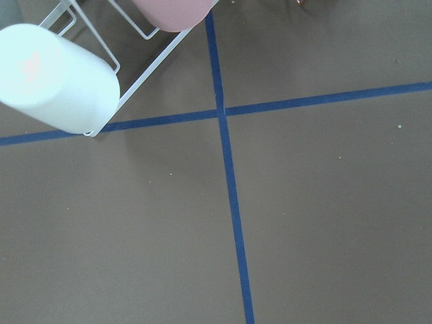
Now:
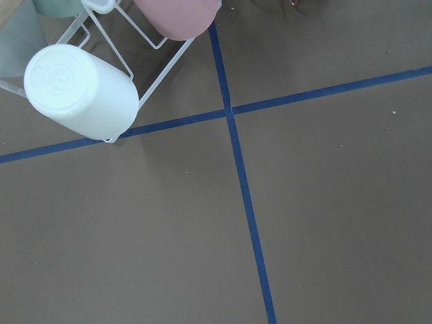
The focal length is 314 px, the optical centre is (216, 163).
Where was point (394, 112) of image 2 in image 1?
[400, 126]
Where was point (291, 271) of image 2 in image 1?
[276, 289]
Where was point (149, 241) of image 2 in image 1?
[125, 246]
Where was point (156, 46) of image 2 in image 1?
[146, 36]
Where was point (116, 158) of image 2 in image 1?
[96, 154]
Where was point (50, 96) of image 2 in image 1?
[11, 82]
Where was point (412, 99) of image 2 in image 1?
[419, 114]
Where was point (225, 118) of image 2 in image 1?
[216, 119]
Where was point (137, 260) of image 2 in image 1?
[111, 266]
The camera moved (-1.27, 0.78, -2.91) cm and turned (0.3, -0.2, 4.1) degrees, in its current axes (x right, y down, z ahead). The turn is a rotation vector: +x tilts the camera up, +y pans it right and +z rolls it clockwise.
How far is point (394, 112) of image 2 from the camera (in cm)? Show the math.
Match in image 1: (400, 126)
Lens distortion: small
Corrected for the turn = (400, 126) rotated by (-0.3, 0.2, -4.1) degrees = (398, 114)
Parallax in x = 398 - 394 = 4 px, too small to triangulate
Estimated depth: about 38.5 cm
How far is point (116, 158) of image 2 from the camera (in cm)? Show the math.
Match in image 1: (96, 154)
Lens distortion: small
Corrected for the turn = (96, 154) rotated by (-0.3, 0.2, -4.1) degrees = (97, 164)
Parallax in x = 97 - 116 = -19 px
Pixels from centre = 97 - 216 = -119 px
Depth = (focal length * move right - pixels from centre * move ahead) / parallax = (314 * (-1.27) - (-119) * (-2.91)) / (-19) = (-398.78 - 346.29) / (-19) = -745.07 / (-19) = 39.2 cm
